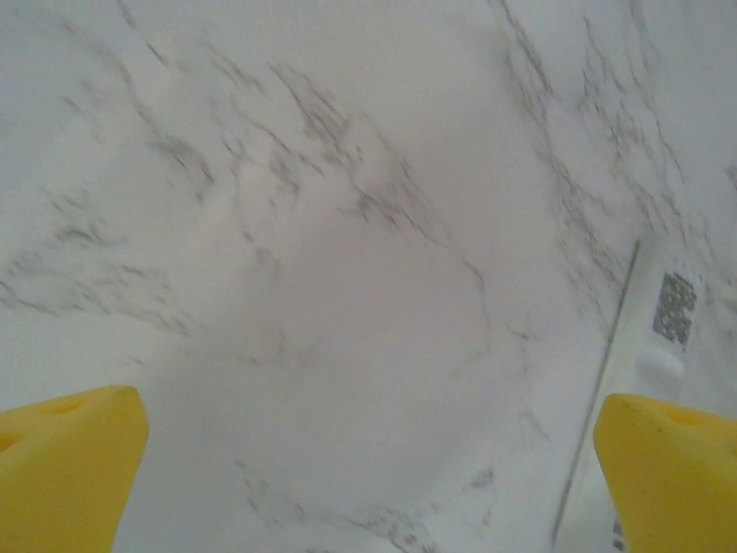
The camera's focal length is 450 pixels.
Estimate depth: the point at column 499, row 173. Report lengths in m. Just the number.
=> 0.221
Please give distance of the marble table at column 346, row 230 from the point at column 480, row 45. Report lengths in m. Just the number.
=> 0.117
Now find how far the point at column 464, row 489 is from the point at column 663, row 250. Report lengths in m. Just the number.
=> 0.172
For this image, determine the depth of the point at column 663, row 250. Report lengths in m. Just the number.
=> 0.252
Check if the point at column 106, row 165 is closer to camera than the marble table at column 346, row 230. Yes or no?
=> Yes
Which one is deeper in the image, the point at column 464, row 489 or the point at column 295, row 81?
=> point at column 464, row 489
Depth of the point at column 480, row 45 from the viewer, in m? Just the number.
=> 0.218
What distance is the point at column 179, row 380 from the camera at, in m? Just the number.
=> 0.158
